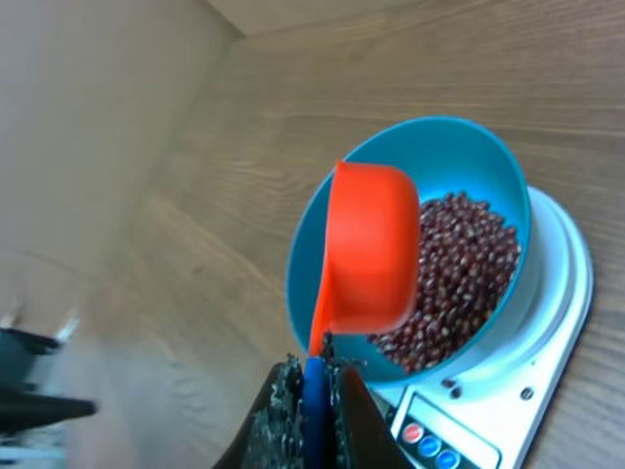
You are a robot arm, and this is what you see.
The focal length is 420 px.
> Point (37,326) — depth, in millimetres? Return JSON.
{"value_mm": 916}
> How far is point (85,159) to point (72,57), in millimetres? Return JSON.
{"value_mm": 188}
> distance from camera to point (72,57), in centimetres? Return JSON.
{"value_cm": 77.7}
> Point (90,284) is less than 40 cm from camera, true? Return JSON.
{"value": false}
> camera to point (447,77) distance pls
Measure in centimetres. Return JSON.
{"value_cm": 41.9}
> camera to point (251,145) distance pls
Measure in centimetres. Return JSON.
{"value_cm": 66.4}
